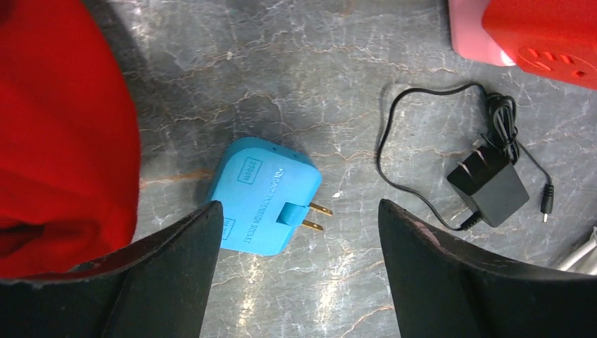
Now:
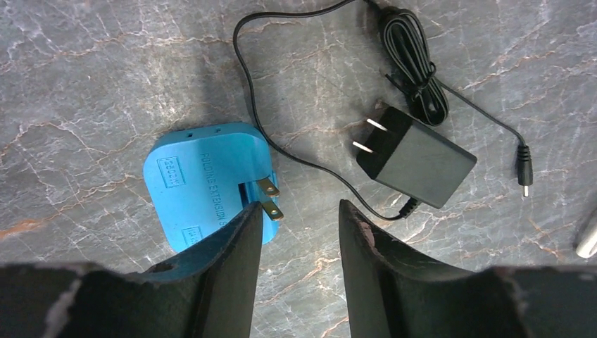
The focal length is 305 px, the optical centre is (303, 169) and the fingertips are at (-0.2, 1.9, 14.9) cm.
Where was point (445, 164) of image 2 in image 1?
[513, 195]
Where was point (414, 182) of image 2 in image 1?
[491, 203]
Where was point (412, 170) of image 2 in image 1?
[494, 194]
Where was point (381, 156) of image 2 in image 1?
[477, 180]
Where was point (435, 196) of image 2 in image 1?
[498, 217]
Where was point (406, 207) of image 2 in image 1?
[468, 222]
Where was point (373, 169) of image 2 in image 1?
[468, 188]
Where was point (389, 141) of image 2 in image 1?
[485, 170]
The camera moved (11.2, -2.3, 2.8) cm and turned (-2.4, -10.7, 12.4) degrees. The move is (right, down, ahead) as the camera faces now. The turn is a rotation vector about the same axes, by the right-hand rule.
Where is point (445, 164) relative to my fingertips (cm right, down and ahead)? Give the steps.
Match in image 1: (513, 195)
Lens distortion: small
Corrected for the turn = (513, 195) rotated by (2.4, 10.7, -12.4) degrees = (610, 125)
Parallax in x = 610 - 445 = 165 px
Pixels from centre = 610 - 303 = 307 px
Depth = (focal length * move right - pixels from centre * move ahead) / parallax = (305 * 11.2 - 307 * 2.8) / 165 = (3416 - 859.6) / 165 = 2556.4 / 165 = 15.5 cm
Right of the camera = (x - centre x) * depth / focal length = (445 - 303) * 15.5 / 305 = 7.2 cm
Down from the camera = (y - centre y) * depth / focal length = (164 - 169) * 15.5 / 305 = -0.3 cm
Offset = (right, down, depth) - fingertips = (7.2, -0.3, 15.5) - (-0.2, 1.9, 14.9) = (7.4, -2.2, 0.6) cm
Between the fingers? no
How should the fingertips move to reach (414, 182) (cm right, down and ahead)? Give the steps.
Match in image 1: (491, 203)
Lens distortion: small
Corrected for the turn = (491, 203) rotated by (2.4, 10.7, -12.4) degrees = (582, 140)
Parallax in x = 582 - 414 = 168 px
Pixels from centre = 582 - 303 = 279 px
Depth = (focal length * move right - pixels from centre * move ahead) / parallax = (305 * 11.2 - 279 * 2.8) / 168 = (3416 - 781.2) / 168 = 2634.8 / 168 = 15.7 cm
Right of the camera = (x - centre x) * depth / focal length = (414 - 303) * 15.7 / 305 = 5.7 cm
Down from the camera = (y - centre y) * depth / focal length = (182 - 169) * 15.7 / 305 = 0.7 cm
Offset = (right, down, depth) - fingertips = (5.7, 0.7, 15.7) - (-0.2, 1.9, 14.9) = (5.9, -1.2, 0.8) cm
Between the fingers? no
